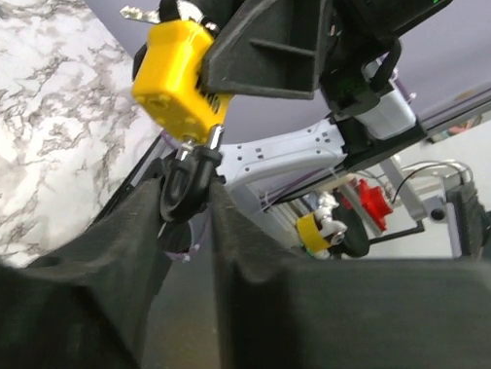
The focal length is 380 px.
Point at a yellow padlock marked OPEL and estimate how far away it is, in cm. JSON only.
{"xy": [168, 80], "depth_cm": 14.4}
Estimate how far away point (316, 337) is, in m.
0.035
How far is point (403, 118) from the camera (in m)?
0.471
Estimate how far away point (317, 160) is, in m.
0.534
